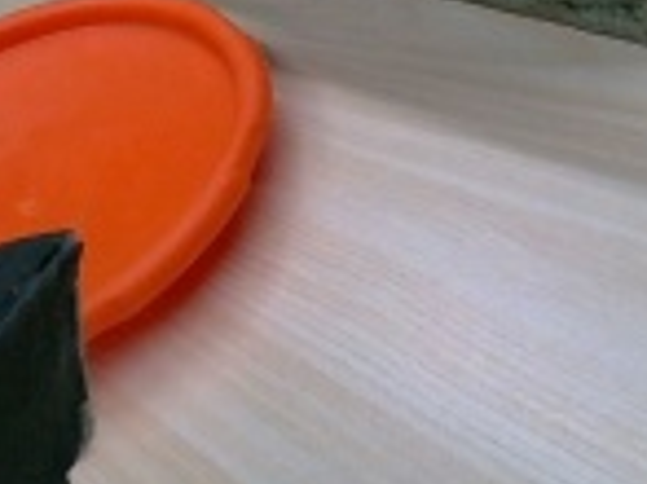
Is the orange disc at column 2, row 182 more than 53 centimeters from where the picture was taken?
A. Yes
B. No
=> B. No
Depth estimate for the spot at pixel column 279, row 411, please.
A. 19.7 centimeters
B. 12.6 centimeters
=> A. 19.7 centimeters
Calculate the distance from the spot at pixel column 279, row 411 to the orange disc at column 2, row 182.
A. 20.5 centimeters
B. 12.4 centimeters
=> B. 12.4 centimeters
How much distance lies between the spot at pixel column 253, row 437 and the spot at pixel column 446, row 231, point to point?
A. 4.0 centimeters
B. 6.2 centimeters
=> B. 6.2 centimeters
